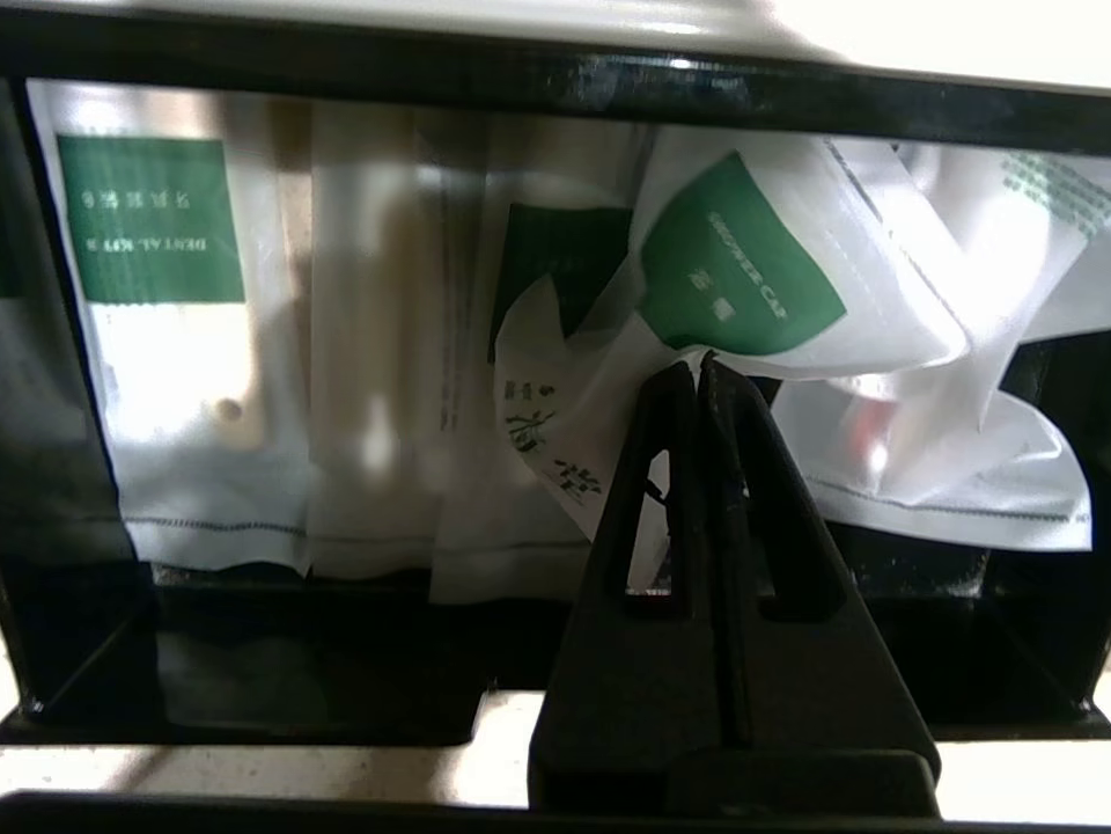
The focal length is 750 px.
Question: what is distance of the green label @ 740,293 to the camera
Answer: approximately 11.9 cm

Question: What's the actual width across the green label @ 740,293?
Answer: approximately 2.7 cm

